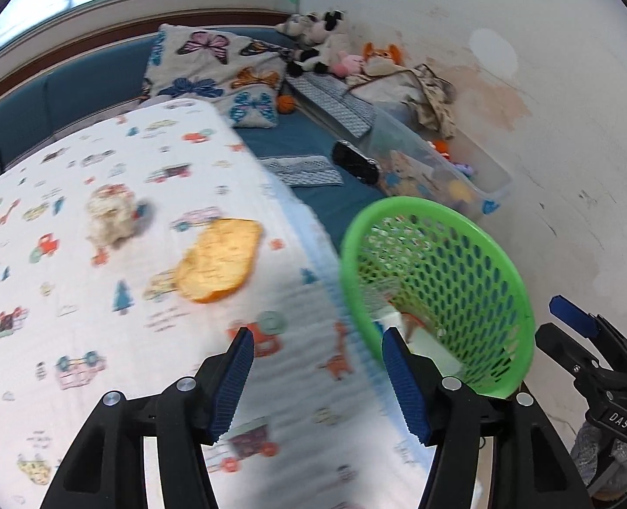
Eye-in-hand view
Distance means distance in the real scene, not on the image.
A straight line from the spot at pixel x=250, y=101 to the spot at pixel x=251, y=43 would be twelve inches long.
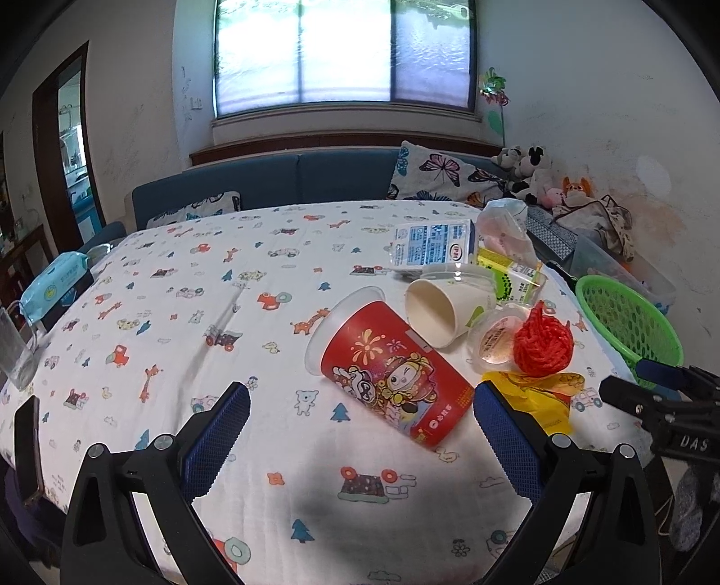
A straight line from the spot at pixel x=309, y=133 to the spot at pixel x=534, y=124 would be fifty-four inches long.
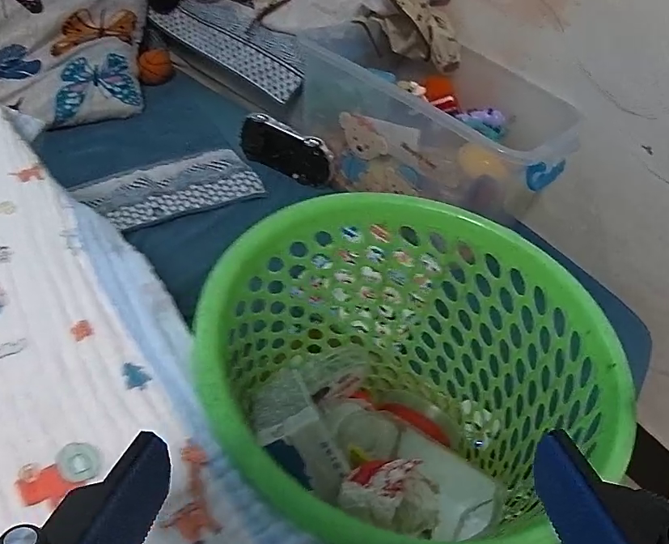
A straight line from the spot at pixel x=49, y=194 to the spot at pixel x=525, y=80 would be thirty-one inches long.
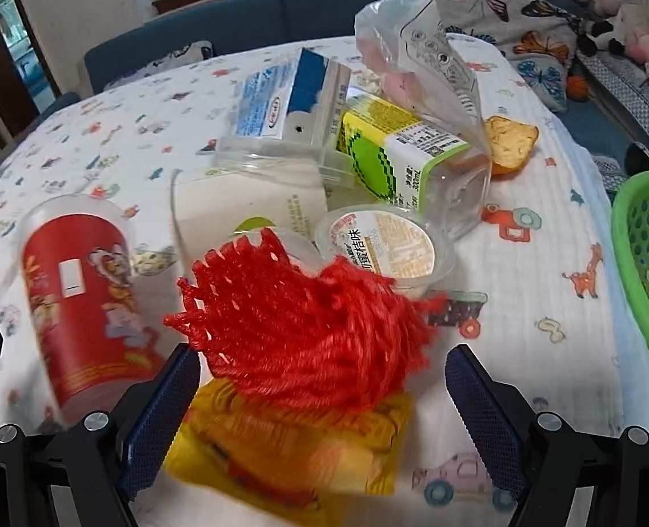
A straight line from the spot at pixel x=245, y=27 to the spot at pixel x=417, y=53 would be fifty-one inches long.
